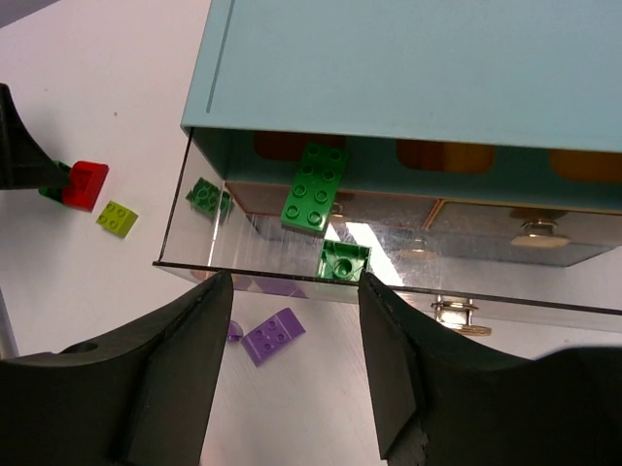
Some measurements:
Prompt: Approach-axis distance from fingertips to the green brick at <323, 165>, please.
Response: 13.3 cm

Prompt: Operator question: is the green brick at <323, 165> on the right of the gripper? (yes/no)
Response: yes

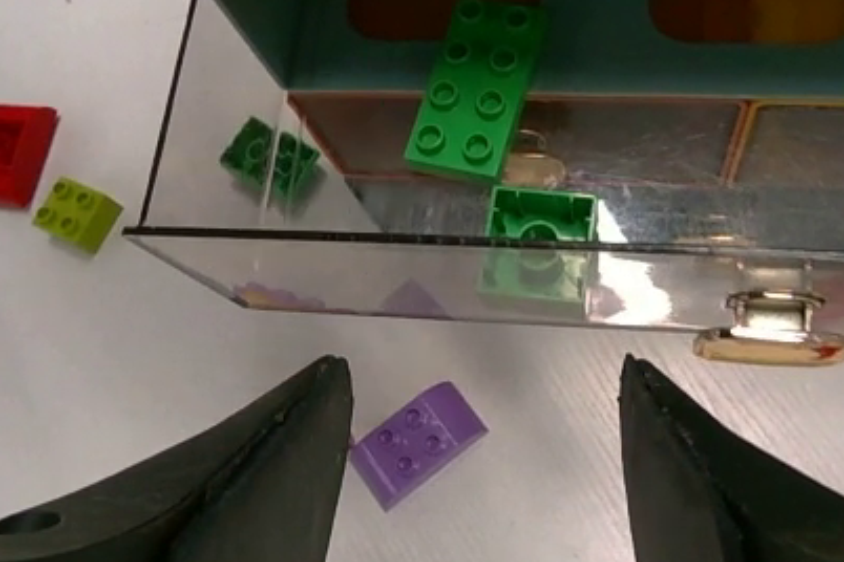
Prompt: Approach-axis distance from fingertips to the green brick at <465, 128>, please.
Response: 12.8 cm

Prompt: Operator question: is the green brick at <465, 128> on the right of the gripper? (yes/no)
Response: no

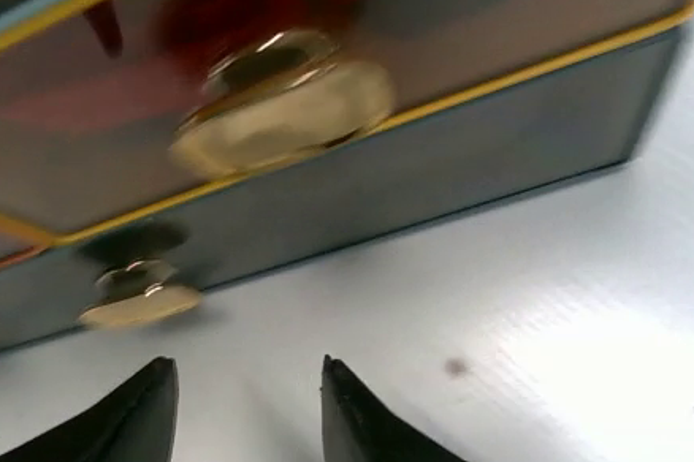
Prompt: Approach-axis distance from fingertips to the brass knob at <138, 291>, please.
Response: 4.9 cm

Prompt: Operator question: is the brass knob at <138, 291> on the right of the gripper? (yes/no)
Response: no

